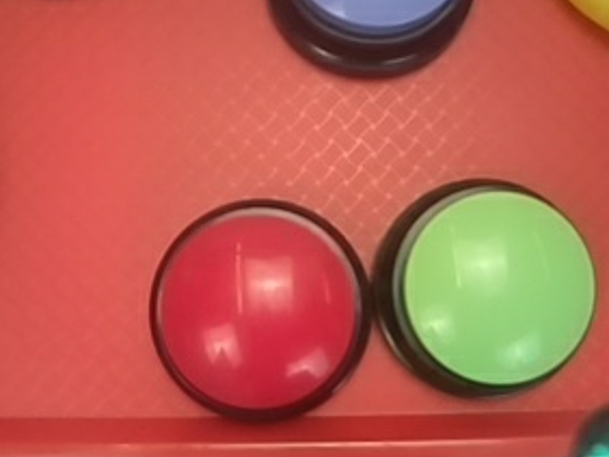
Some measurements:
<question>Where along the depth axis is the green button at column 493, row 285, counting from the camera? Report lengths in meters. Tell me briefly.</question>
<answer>About 0.261 m.</answer>
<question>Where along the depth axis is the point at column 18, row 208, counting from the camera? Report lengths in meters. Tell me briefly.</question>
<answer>About 0.306 m.</answer>
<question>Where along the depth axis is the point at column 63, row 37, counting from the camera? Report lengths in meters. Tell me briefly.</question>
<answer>About 0.315 m.</answer>
